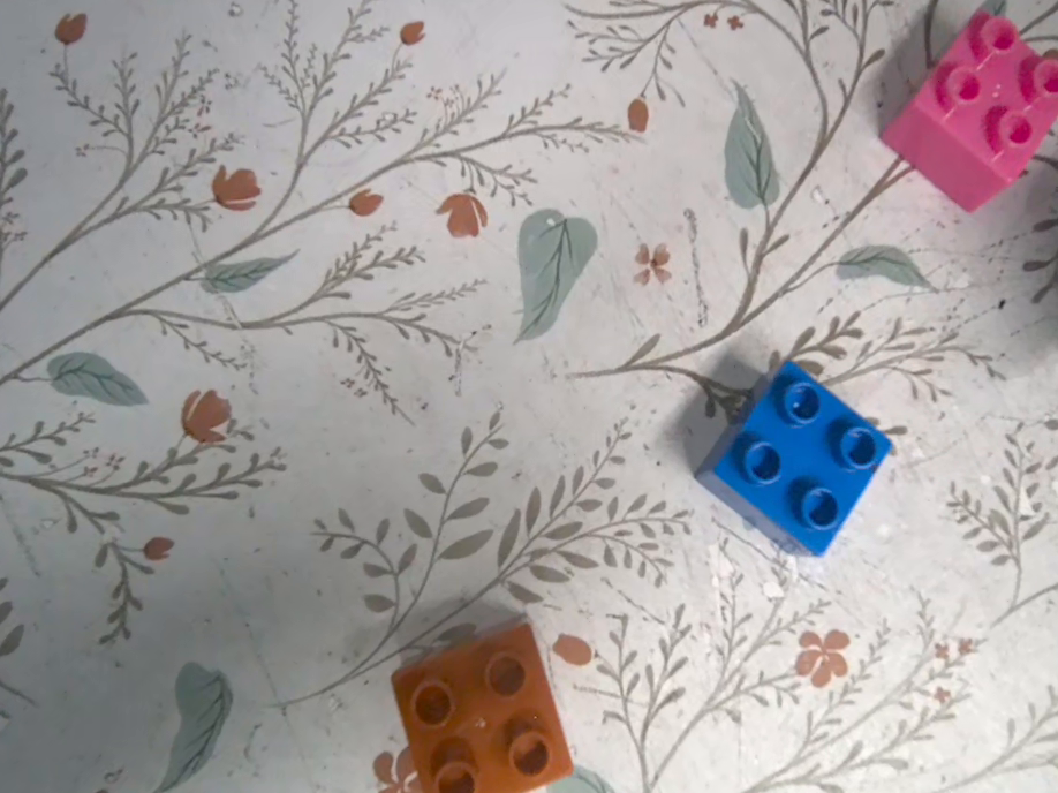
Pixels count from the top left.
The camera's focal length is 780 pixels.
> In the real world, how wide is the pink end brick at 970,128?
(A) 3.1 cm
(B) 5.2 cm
A
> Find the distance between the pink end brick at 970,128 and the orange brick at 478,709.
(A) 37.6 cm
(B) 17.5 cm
B
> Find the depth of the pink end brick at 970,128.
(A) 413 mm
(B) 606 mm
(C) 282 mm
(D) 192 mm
D
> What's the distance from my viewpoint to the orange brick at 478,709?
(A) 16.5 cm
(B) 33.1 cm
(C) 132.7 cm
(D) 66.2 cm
A
